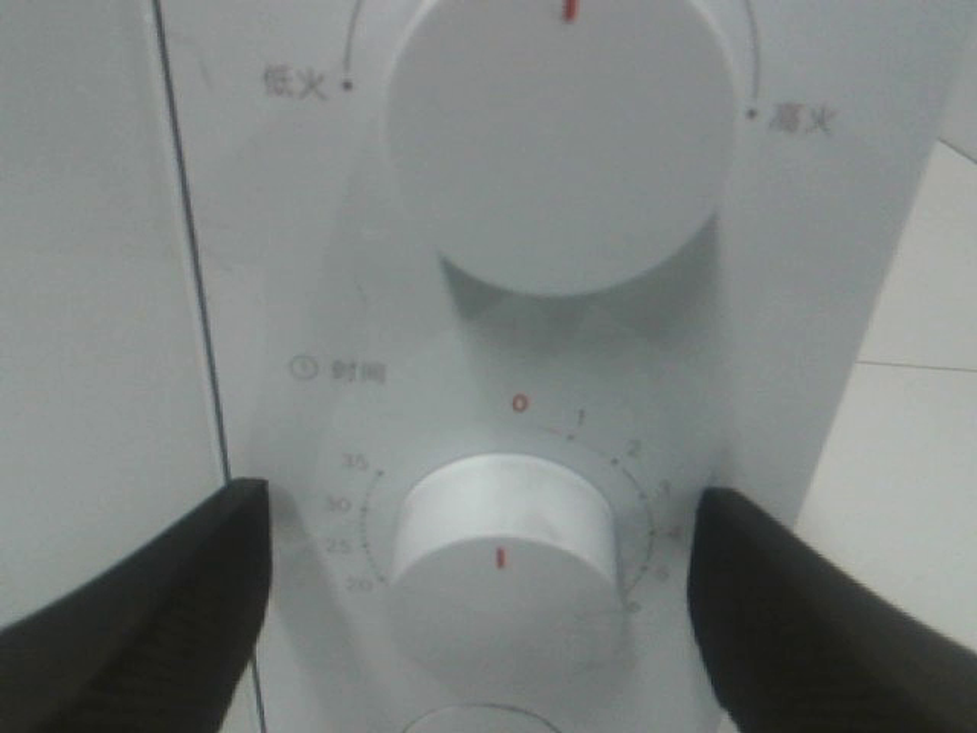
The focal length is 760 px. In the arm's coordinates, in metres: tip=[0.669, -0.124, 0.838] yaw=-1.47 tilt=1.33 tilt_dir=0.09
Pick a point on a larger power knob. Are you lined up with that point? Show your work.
Larger power knob: pixel (556, 138)
Where the gripper would land if lowered straight down: (521, 595)
Offset right in the picture ≈ -0.004 m
Offset up in the picture ≈ 0.001 m
Picture right, in the arm's axes = (cos(yaw), sin(yaw)) = (cos(-1.47), sin(-1.47)) = (0.101, -0.995)
Picture up, in the arm's axes = (-sin(yaw), cos(yaw)) = (0.995, 0.101)
Move = offset right × picture right + offset up × picture up = -0.004 × (0.101, -0.995) + 0.001 × (0.995, 0.101) = (0.001, 0.004) m
Goal = tip + move = (0.669, -0.124) + (0.001, 0.004) = (0.670, -0.120) m
Distance to move = √(0.001² + 0.004²) = 0.004 m
Lined up (within 0.02 m)? 0.004 < 0.02, so yes
